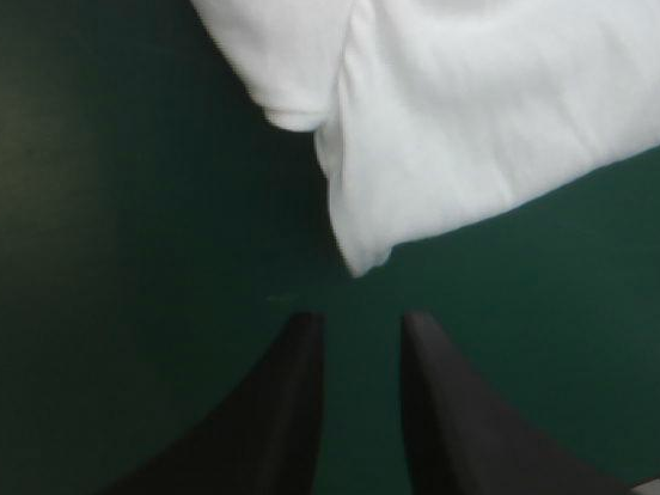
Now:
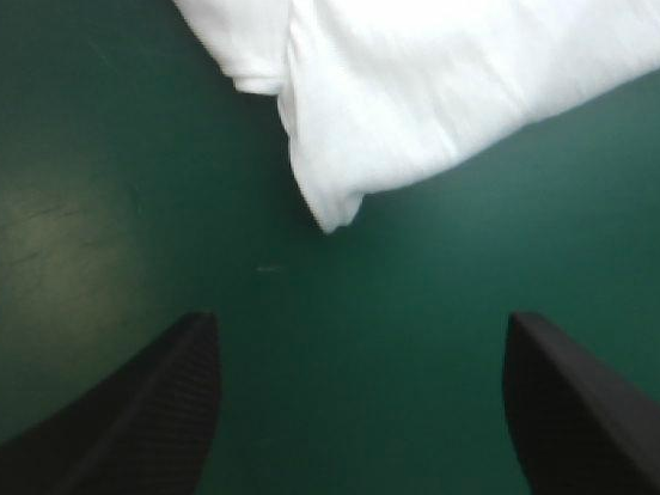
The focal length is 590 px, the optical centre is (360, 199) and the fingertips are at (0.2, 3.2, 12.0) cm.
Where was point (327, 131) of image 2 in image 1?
[377, 181]
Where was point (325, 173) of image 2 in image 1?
[369, 227]
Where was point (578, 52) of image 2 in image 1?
out of view
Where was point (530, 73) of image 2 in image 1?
[609, 118]
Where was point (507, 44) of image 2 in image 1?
[589, 84]
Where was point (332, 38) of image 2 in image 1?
[390, 68]
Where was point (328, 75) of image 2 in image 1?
[382, 115]
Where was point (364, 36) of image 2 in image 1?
[429, 69]
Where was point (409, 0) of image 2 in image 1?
[487, 25]
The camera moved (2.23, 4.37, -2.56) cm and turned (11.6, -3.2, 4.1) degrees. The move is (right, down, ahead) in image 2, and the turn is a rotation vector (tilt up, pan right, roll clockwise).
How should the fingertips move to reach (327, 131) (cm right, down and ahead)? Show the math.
Match in image 1: (377, 181)
Lens distortion: small
Without the rotation = (377, 181) rotated by (-11.6, 3.2, -4.1) degrees = (414, 299)
Shift in y = 299 − 131 = 168 px
Pixels from centre = 299 − 199 = 100 px
Depth = (focal length × move down − pixels from centre × move ahead) / shift = (590 × 4.37 − 100 × (-2.56)) / 168 = (2578.3 − (-256)) / 168 = 2834.3 / 168 = 16.9 cm
Right of the camera = (x − centre x) × depth / focal length = (327 − 360) × 16.9 / 590 = -0.9 cm
Down from the camera = (y − centre y) × depth / focal length = (131 − 199) × 16.9 / 590 = -1.9 cm
Offset = (right, down, depth) − fingertips = (-0.9, -1.9, 16.9) − (0.2, 3.2, 12.0) = (-1.1, -5.1, 4.9) cm
Is that point where the fingertips would close? no
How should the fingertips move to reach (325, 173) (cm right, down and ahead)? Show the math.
Match in image 1: (369, 227)
Lens distortion: small
Without the rotation = (369, 227) rotated by (-11.6, 3.2, -4.1) degrees = (409, 348)
Shift in y = 348 − 173 = 175 px
Pixels from centre = 348 − 199 = 149 px
Depth = (focal length × move down − pixels from centre × move ahead) / shift = (590 × 4.37 − 149 × (-2.56)) / 175 = (2578.3 − (-381.44)) / 175 = 2959.74 / 175 = 16.9 cm
Right of the camera = (x − centre x) × depth / focal length = (325 − 360) × 16.9 / 590 = -1.0 cm
Down from the camera = (y − centre y) × depth / focal length = (173 − 199) × 16.9 / 590 = -0.7 cm
Offset = (right, down, depth) − fingertips = (-1.0, -0.7, 16.9) − (0.2, 3.2, 12.0) = (-1.2, -3.9, 4.9) cm
Is that point where the fingertips would close? no
